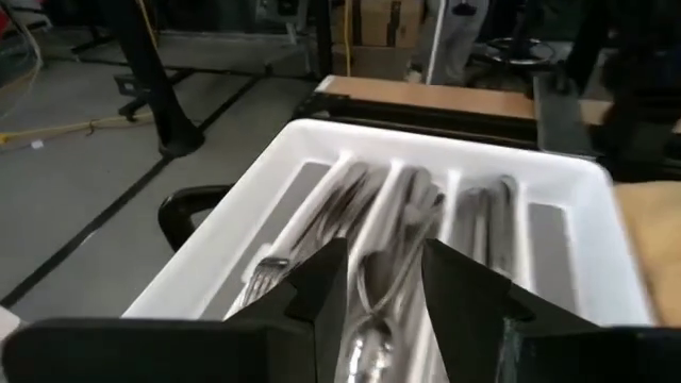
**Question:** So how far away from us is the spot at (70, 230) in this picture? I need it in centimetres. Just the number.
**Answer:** 151.8

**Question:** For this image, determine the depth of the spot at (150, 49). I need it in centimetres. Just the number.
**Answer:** 170.8

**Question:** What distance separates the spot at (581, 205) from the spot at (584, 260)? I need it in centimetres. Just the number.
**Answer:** 5.7

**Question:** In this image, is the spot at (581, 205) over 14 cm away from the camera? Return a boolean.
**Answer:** true

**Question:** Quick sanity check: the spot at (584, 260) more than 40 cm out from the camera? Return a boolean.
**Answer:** false

